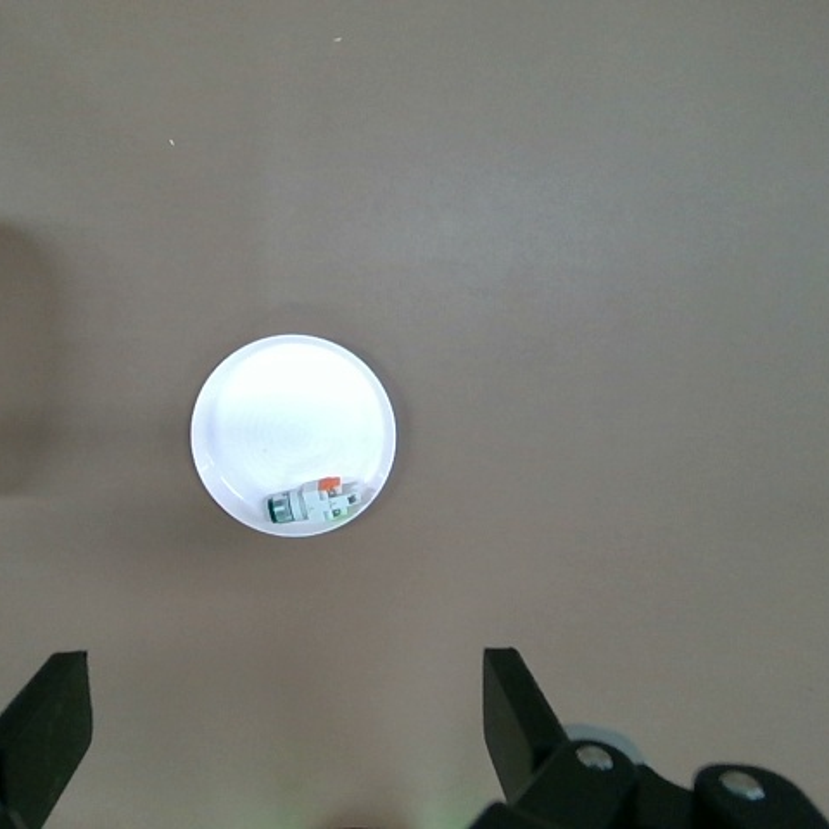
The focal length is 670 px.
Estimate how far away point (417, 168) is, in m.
0.584
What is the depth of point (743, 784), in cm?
9.4
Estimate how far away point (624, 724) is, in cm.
65.7
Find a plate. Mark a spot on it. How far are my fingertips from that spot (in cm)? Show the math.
Where the fingertips would meet: pixel (286, 660), depth ≈ 16.4 cm
Plate: pixel (289, 413), depth ≈ 61.2 cm
Forward = object depth - fingertip depth = 61.2 - 16.4 = 44.8 cm
Right of the fingertips ≈ -2.7 cm
Down from the fingertips ≈ -6.3 cm
Distance = sqrt(forward^2 + right^2 + down^2) = sqrt(44.8^2 + (-2.7)^2 + (-6.3)^2) = 45.3 cm
